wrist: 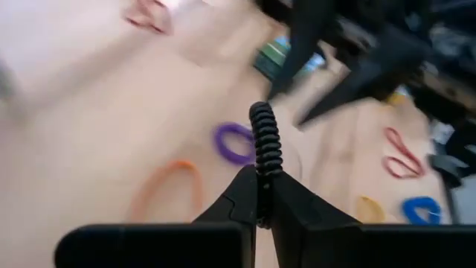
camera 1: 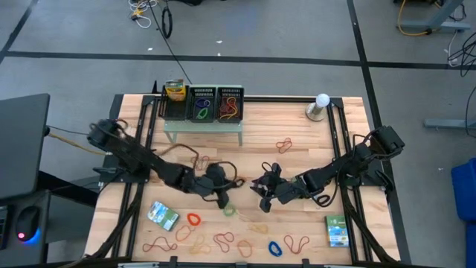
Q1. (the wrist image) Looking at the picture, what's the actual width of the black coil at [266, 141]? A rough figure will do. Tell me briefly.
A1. 1 centimeter, roughly.

